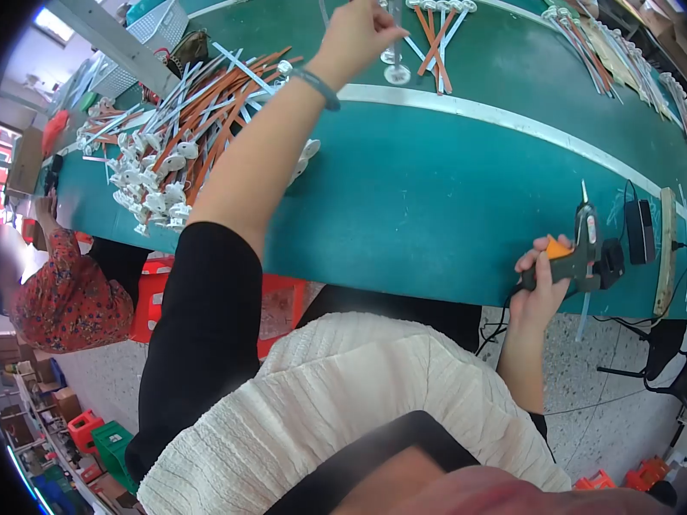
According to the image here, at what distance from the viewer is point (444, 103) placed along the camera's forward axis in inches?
14.23

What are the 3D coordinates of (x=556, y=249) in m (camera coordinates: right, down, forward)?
(0.262, -0.010, 0.248)

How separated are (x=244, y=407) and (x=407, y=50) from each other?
1.885 feet

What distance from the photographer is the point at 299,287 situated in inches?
39.31

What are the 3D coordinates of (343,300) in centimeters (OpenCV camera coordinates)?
(-0.1, 8.6, 53.3)

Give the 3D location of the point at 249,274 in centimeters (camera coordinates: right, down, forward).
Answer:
(-9.6, 1.7, 25.7)

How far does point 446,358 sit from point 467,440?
9.5 centimetres

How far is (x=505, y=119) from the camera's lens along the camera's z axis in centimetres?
34.5

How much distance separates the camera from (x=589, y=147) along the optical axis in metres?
0.300

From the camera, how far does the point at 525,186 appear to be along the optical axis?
1.111ft

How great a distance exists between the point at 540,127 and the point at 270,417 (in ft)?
1.824

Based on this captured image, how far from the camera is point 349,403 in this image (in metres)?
0.181

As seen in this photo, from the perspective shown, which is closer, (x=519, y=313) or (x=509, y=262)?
(x=519, y=313)

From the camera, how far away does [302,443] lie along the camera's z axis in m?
0.134

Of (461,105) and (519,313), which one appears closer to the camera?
(519,313)

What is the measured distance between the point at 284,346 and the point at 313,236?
8.76 inches

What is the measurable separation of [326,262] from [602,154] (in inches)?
23.15

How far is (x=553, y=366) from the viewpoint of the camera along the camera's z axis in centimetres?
87.7

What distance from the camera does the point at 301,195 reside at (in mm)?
405

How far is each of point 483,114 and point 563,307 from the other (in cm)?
32.9
